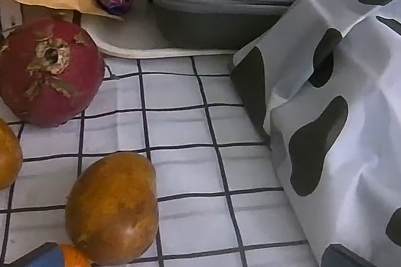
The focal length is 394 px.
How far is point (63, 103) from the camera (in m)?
0.244
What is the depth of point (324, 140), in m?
0.218
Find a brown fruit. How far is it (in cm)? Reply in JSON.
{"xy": [113, 209], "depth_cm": 19.1}
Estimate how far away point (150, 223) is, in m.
0.199
